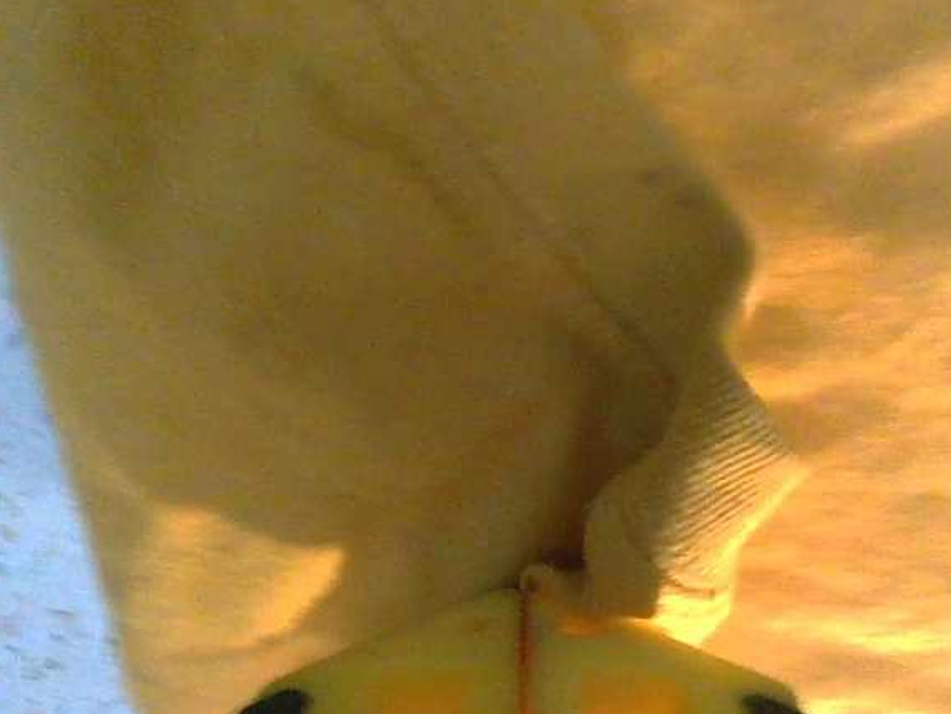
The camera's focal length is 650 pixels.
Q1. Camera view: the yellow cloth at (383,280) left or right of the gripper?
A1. left

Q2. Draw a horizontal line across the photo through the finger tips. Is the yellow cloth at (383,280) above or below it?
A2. above

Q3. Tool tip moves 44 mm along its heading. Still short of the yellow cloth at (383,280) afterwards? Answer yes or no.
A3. no

